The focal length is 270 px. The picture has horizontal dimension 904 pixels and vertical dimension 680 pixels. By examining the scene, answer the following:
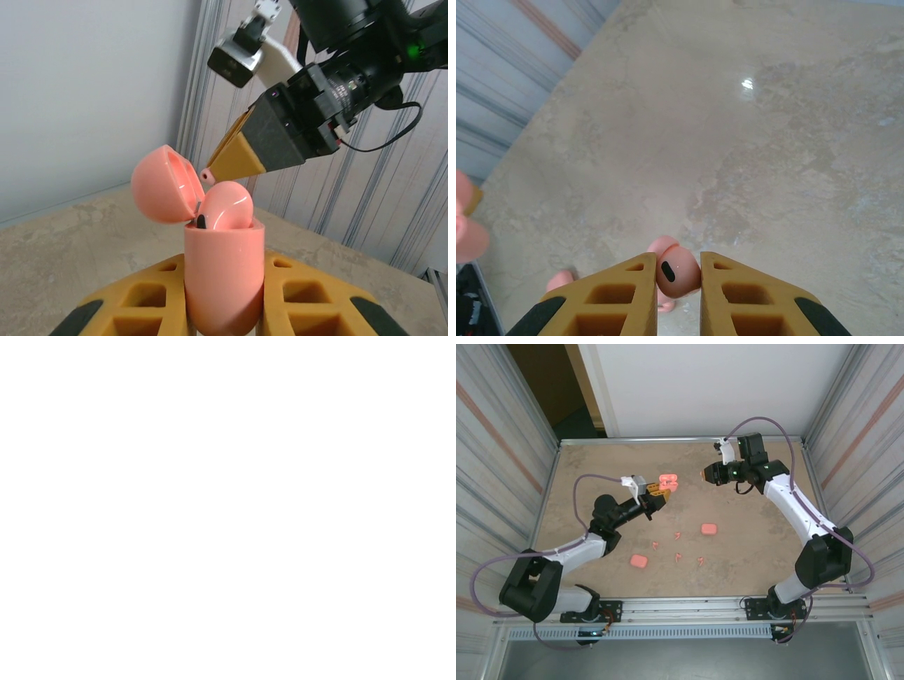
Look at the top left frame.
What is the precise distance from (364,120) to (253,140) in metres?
0.555

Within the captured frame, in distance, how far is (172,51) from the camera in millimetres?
795

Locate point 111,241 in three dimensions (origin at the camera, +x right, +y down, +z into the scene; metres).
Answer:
(-0.198, 0.136, 0.488)

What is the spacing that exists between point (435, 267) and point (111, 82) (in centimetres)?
88.2

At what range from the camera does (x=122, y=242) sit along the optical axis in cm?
49.3

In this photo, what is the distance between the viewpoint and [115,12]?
0.600 metres

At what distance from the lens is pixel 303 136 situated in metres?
0.215

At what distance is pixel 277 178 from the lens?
30.58 inches

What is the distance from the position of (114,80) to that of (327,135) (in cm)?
60.1

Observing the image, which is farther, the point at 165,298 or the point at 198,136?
the point at 198,136

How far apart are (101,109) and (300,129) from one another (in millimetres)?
580

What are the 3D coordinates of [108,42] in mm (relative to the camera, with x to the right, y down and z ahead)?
(-255, -280, 611)

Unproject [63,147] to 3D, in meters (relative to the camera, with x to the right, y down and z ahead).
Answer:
(-0.357, -0.043, 0.612)

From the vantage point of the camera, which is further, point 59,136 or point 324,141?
point 59,136

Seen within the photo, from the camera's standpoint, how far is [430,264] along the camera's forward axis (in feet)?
2.075

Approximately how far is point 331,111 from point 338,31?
88mm

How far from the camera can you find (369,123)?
64.4 centimetres

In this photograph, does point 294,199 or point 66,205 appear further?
point 294,199

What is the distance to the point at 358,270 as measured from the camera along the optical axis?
567mm

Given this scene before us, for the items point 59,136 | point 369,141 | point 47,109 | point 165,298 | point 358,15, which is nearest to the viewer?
point 165,298

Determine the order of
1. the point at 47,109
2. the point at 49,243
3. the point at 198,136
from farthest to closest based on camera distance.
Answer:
the point at 198,136
the point at 47,109
the point at 49,243

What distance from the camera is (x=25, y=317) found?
0.328 metres
